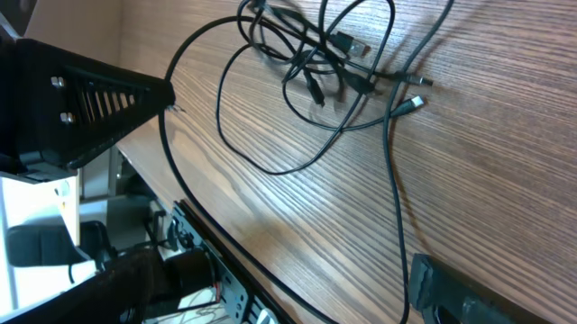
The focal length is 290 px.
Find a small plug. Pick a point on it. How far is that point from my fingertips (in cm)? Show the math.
Where the fingertips would meet: at (284, 268), depth ≈ 9.5 cm
Small plug: at (409, 104), depth ≈ 24.5 cm
Forward = object depth − fingertip depth = 24.5 − 9.5 = 15.0 cm
Right of the fingertips ≈ 10.5 cm
Down from the fingertips ≈ -8.2 cm
Straight-line distance = √(forward² + right² + down²) = √(15.0² + 10.5² + (-8.2)²) = 20.1 cm
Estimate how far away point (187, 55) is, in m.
0.492
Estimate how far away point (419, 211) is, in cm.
25.1
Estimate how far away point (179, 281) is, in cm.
40.1
